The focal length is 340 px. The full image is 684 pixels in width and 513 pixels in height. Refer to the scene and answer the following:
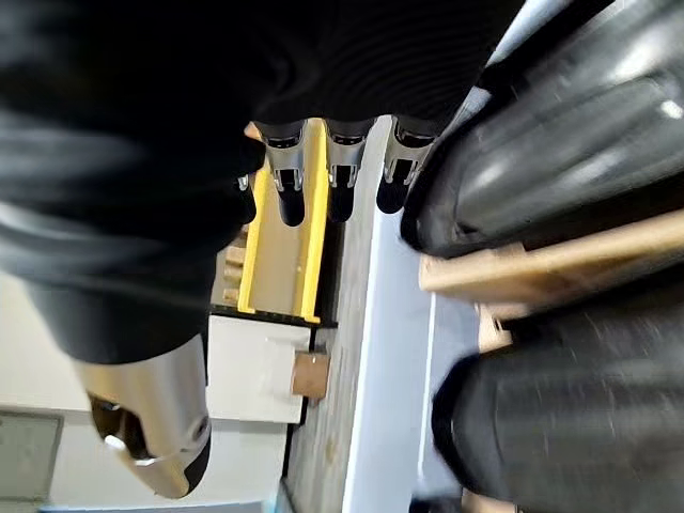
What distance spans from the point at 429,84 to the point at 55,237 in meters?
0.079

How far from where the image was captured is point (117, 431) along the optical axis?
0.250 feet

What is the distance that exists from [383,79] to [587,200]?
0.586ft

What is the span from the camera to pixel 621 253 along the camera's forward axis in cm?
18.2

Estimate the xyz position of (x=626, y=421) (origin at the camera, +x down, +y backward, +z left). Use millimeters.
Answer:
(75, -171, -153)

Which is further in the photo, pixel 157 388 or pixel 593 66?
pixel 593 66

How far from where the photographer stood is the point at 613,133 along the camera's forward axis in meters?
0.194

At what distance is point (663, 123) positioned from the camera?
0.572ft

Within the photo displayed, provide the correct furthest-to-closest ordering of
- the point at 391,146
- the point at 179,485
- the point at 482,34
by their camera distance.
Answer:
the point at 391,146
the point at 179,485
the point at 482,34

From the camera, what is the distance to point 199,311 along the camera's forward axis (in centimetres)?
6.7

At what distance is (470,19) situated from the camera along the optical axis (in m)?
0.062

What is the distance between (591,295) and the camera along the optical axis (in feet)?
0.672

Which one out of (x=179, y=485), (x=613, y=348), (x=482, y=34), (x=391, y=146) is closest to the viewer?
(x=482, y=34)

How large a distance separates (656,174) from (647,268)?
1.94 inches

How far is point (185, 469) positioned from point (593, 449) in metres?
0.205

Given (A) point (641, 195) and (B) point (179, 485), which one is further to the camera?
(A) point (641, 195)

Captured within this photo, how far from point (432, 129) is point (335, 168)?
0.198 ft

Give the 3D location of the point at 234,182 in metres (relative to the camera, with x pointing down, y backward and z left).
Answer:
(-0.017, -0.064, 0.017)

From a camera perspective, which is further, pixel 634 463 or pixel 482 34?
pixel 634 463

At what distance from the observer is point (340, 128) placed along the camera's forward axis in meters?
0.123

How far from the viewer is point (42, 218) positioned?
0.054m

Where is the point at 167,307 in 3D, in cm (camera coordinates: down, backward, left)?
(0.6, -6.0, 2.8)
